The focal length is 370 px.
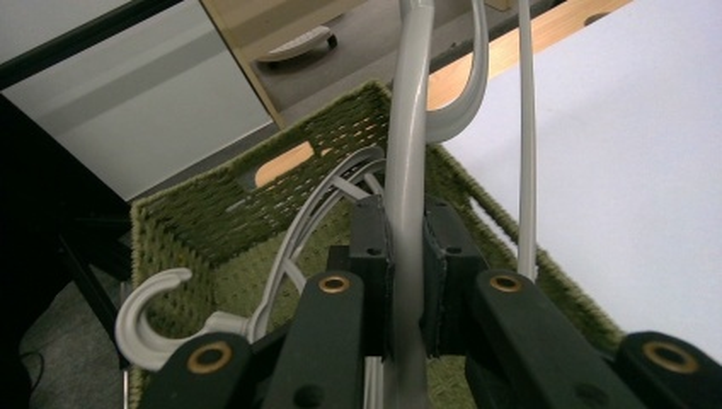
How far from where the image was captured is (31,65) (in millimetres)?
882

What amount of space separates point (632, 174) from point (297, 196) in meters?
0.331

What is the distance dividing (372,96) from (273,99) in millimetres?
1462

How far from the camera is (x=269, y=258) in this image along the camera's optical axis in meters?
0.399

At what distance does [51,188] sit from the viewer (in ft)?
3.370

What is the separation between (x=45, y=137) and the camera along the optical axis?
3.243 feet

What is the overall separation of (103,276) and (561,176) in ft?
4.545

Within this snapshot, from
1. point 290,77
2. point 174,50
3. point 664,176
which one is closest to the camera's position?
point 664,176

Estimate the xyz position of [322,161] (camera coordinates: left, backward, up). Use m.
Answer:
(0.039, -0.389, 0.045)

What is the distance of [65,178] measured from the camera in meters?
1.058

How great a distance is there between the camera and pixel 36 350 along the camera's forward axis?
1189mm

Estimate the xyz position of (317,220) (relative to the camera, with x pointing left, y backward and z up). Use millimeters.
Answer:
(40, -348, -16)

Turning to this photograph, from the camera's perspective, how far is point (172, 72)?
1.226m

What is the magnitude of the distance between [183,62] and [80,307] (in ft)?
2.966

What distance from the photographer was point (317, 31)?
5.882ft

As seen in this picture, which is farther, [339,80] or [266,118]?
[339,80]

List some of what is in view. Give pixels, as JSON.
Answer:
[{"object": "clothes hanger", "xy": [406, 171]}]

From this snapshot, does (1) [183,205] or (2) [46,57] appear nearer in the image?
(1) [183,205]
